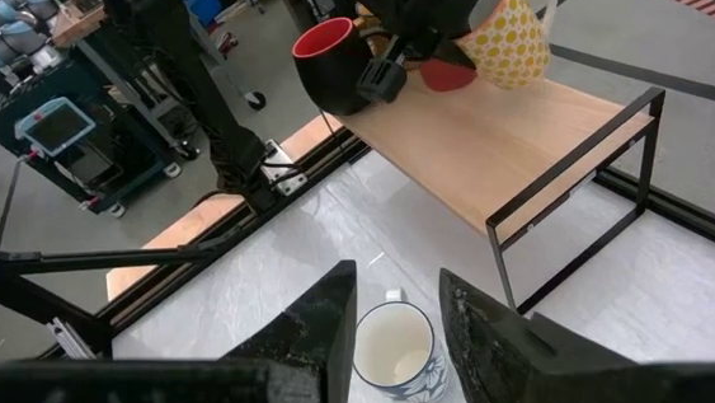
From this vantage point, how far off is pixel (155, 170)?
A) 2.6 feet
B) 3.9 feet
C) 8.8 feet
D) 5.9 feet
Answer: C
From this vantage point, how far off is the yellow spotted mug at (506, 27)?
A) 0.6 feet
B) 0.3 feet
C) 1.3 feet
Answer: C
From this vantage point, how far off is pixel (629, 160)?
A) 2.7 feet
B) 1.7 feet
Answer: B
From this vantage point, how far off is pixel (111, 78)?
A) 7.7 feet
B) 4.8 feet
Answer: A
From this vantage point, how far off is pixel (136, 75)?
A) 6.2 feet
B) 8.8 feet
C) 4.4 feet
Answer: B
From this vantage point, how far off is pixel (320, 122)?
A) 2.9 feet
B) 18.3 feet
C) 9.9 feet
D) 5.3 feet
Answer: A
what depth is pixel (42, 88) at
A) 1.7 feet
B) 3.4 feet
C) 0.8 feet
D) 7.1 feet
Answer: D
